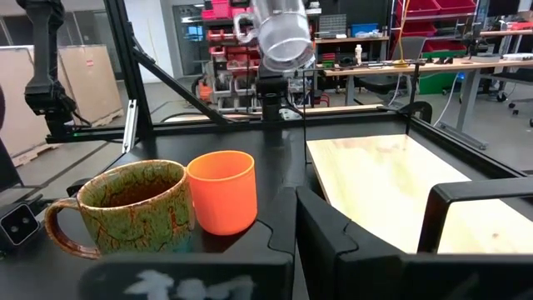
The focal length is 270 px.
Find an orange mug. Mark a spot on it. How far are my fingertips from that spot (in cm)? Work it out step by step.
Where the fingertips would meet: pixel (293, 197), depth ~ 10.9 cm
Orange mug: pixel (222, 191), depth ~ 31.8 cm
Forward = object depth - fingertip depth = 31.8 - 10.9 = 20.9 cm
Right of the fingertips ~ -6.3 cm
Down from the fingertips ~ 2.8 cm
Straight-line distance = sqrt(forward**2 + right**2 + down**2) = sqrt(20.9**2 + (-6.3)**2 + 2.8**2) = 22.0 cm
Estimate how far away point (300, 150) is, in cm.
59.8
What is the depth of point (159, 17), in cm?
463.8
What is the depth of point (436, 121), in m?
3.11
